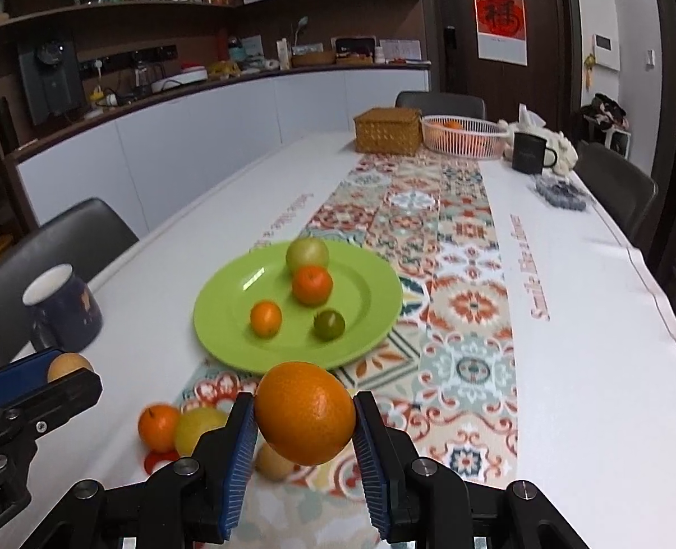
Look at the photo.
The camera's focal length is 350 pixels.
please estimate depth for the glossy orange @ x=305, y=413
[A] 3.7 in
[B] 1.2 in
[C] 2.1 in
A
please estimate depth for the green plate @ x=372, y=309
[A] 13.6 in
[B] 9.0 in
A
please estimate depth for pixel x=45, y=466
[A] 7.8 in
[B] 10.9 in
A
please estimate depth for pixel x=277, y=280
[A] 16.1 in
[B] 8.1 in
A
please estimate depth for pixel x=578, y=468
[A] 15.4 in
[B] 7.6 in
B
please estimate depth for pixel x=262, y=127
[A] 143.0 in
[B] 70.4 in
[C] 34.7 in
[D] 17.1 in
B
From where this photo was taken, how far away is pixel x=310, y=59?
[A] 113.2 in
[B] 70.4 in
B
